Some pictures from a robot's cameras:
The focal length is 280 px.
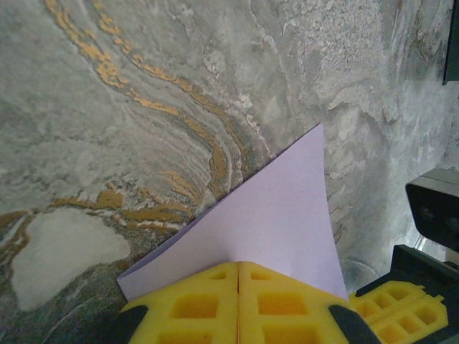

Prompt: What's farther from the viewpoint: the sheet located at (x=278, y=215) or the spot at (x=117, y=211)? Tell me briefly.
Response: The sheet located at (x=278, y=215) is further.

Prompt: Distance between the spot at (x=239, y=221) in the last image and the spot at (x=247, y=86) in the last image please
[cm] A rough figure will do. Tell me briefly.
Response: roughly 4 cm

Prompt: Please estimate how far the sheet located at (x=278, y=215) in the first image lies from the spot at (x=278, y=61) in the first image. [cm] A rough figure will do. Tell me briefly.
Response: Roughly 6 cm in a straight line.

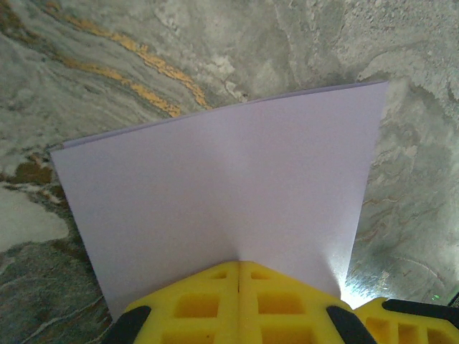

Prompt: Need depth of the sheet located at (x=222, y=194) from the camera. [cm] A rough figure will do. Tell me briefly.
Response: That's 8 cm.

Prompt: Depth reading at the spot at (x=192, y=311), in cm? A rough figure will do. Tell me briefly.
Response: 7 cm from the camera.

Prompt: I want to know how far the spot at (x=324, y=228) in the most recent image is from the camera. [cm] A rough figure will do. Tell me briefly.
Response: I'd say 12 cm.

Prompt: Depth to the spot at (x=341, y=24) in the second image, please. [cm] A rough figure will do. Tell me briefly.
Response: Approximately 9 cm.

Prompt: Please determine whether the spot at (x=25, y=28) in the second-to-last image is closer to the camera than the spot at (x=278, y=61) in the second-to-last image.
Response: Yes.

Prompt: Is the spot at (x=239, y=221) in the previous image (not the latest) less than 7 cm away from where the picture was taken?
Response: No.

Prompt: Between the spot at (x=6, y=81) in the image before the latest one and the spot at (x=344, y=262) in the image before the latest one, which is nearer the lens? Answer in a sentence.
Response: It looks like the spot at (x=6, y=81) in the image before the latest one is nearer.

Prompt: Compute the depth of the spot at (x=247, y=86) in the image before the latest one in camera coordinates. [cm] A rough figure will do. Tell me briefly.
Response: I'd estimate 8 cm.

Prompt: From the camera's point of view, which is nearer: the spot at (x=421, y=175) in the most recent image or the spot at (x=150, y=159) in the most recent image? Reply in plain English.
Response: Looks like the spot at (x=150, y=159) in the most recent image.

